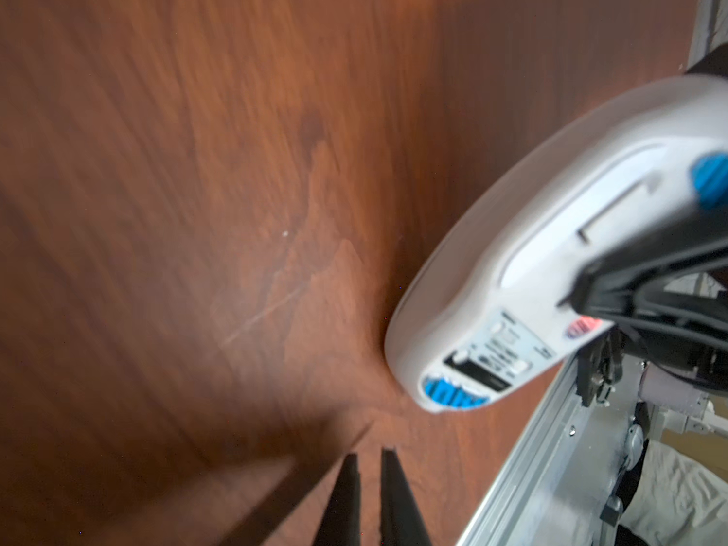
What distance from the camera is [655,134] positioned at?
0.067 m

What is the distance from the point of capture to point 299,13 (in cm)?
6.8

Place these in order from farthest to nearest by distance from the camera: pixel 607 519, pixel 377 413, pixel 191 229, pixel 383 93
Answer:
pixel 607 519 → pixel 377 413 → pixel 383 93 → pixel 191 229

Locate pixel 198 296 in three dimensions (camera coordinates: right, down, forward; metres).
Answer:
(-0.032, 0.004, 0.066)

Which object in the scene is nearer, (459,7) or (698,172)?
(698,172)

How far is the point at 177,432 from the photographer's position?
0.068 m

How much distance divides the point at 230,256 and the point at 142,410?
3.1cm

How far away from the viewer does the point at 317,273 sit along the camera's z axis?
83 mm

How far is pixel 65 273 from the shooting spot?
52 millimetres

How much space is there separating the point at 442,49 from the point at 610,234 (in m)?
0.068

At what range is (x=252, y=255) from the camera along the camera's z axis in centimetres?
7.1

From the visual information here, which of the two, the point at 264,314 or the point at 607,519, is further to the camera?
the point at 607,519

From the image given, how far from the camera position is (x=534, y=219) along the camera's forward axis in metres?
0.075

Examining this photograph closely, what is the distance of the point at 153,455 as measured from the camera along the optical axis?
65 millimetres

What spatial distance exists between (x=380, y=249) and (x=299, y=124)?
38mm

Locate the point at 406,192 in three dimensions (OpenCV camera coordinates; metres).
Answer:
(0.013, -0.023, 0.098)

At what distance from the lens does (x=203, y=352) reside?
0.068 metres

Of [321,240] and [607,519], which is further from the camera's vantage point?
[607,519]

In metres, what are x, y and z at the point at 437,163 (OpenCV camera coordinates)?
(0.024, -0.033, 0.106)

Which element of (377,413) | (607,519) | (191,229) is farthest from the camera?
(607,519)

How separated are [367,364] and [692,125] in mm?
95

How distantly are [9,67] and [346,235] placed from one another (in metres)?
0.062

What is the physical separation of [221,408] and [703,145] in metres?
0.119
